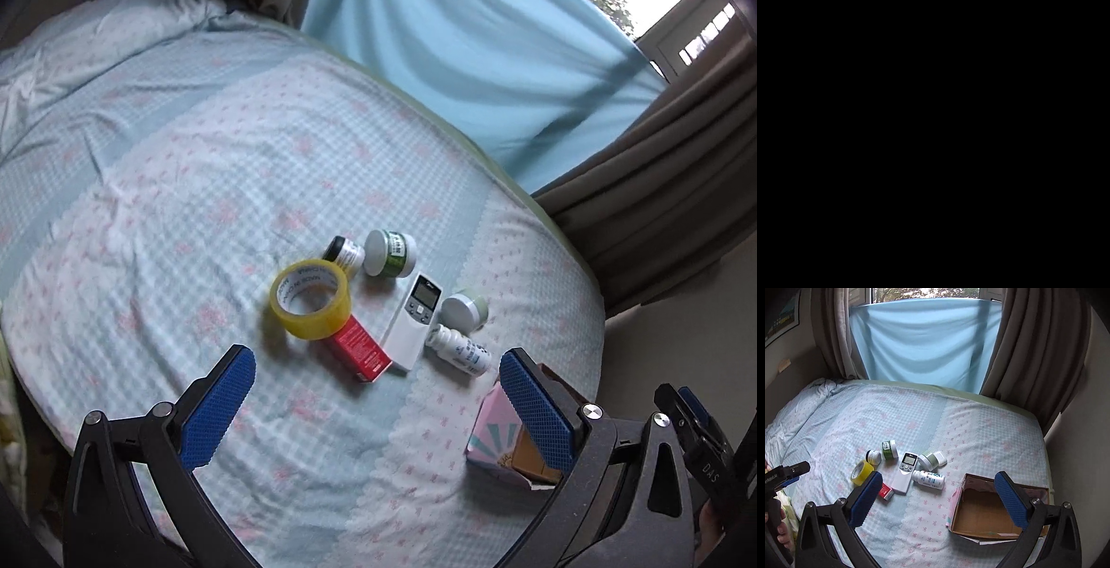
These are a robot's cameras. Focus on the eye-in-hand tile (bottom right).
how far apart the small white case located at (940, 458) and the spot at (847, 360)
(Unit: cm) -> approximately 103.2 centimeters
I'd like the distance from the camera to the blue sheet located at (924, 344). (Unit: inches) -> approximately 31.0 inches
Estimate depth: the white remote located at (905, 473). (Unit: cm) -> approximately 43.7 centimeters
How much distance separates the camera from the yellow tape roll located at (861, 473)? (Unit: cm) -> approximately 37.1 centimeters
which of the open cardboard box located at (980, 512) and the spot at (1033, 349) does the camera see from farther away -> the spot at (1033, 349)
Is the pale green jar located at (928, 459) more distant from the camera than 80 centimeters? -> no
